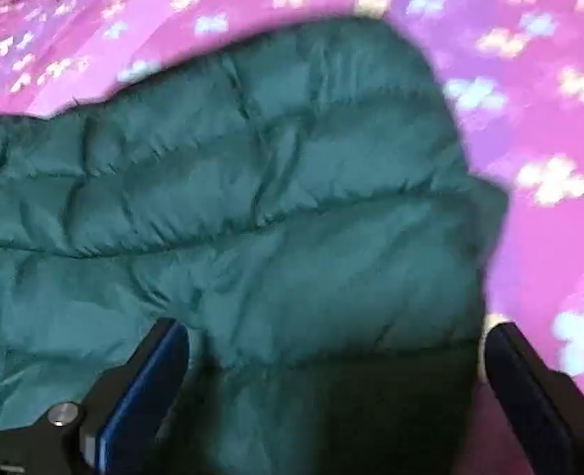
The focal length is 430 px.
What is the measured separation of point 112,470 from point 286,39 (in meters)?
0.164

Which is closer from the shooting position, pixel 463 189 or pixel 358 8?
pixel 463 189

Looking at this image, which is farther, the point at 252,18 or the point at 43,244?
the point at 252,18

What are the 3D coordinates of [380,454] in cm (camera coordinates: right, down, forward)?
(2.1, 5.4, 9.5)

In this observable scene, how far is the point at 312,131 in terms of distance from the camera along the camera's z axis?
141mm

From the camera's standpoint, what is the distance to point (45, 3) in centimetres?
62.8

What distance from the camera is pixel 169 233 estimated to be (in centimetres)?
14.8

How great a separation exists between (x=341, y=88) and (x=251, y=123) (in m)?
0.035

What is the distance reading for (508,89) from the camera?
0.270 m

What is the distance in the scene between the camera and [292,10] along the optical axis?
38.4 cm

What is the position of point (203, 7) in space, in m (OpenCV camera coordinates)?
(-0.106, -0.257, 0.431)

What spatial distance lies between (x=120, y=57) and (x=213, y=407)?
41.1 cm

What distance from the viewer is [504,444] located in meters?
0.155

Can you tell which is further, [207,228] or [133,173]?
[133,173]

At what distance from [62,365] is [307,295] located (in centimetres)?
9.3

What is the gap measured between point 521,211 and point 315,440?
0.591ft

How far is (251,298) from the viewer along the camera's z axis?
126mm

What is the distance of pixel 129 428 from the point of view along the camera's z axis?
7.9 cm

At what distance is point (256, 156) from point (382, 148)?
4.3 cm

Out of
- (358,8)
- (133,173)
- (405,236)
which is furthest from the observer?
(358,8)

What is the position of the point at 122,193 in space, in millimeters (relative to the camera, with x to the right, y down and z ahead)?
(-68, -16, 162)

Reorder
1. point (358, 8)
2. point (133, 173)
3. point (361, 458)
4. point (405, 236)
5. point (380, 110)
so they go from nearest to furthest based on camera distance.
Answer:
1. point (361, 458)
2. point (405, 236)
3. point (380, 110)
4. point (133, 173)
5. point (358, 8)

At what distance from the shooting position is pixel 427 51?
12.23 inches
